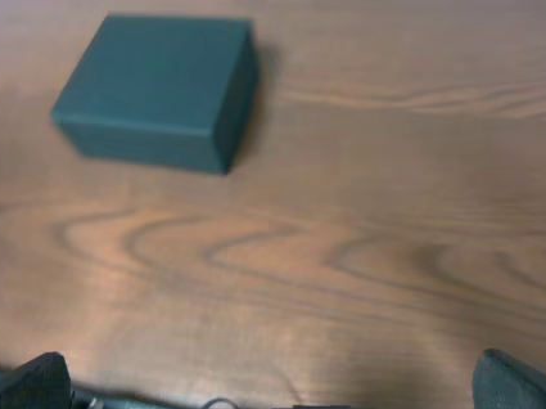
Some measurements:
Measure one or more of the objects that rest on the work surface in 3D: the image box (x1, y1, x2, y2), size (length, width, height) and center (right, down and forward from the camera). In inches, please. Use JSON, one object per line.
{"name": "dark green box", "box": [51, 14, 258, 174], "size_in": [8.1, 6.9, 3.3], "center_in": [-5.2, -5.3, 20.8]}

